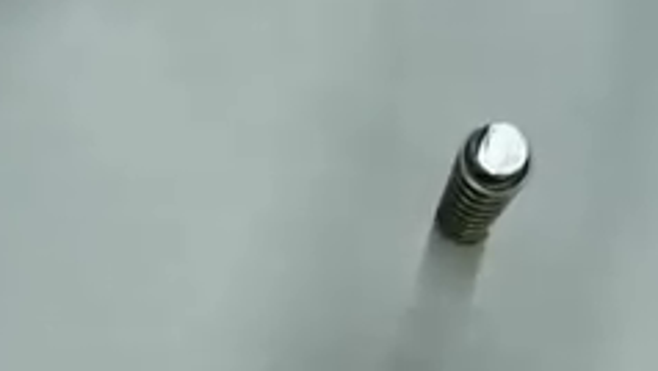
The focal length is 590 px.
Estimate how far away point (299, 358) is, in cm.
16.6
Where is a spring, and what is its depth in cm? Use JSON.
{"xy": [493, 164], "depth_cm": 11.1}
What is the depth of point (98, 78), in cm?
18.6
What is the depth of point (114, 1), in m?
0.191
